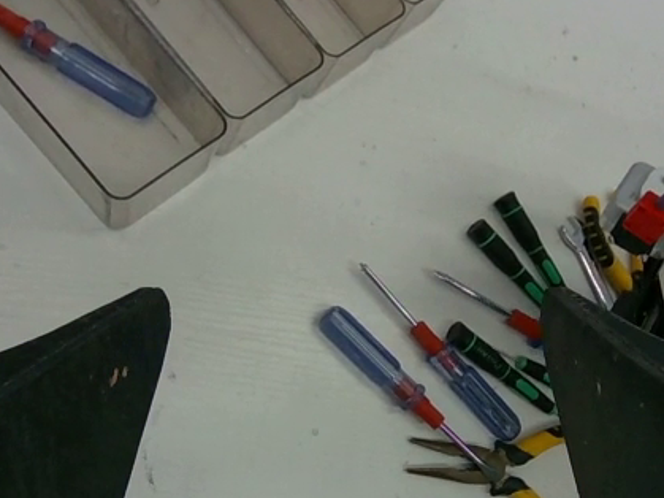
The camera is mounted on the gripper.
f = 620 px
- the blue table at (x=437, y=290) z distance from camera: Not in frame
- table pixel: (x=357, y=462)
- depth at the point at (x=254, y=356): 15.0 in
